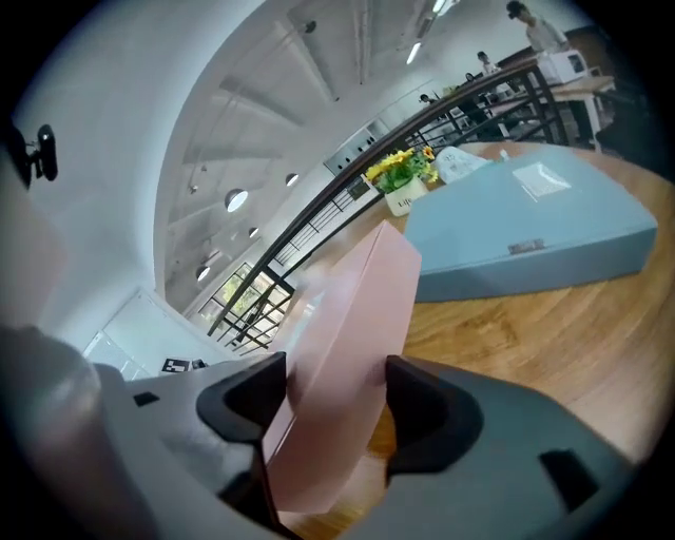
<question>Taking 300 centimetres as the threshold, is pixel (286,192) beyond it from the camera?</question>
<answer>yep</answer>
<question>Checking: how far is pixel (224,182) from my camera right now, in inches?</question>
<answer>138.7 inches</answer>
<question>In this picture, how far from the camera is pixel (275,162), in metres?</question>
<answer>5.129 metres</answer>
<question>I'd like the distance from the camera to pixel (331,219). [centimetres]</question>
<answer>677.2 centimetres</answer>
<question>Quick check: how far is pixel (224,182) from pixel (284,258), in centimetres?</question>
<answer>478.1 centimetres</answer>
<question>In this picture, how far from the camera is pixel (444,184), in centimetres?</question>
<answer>38.2 centimetres</answer>
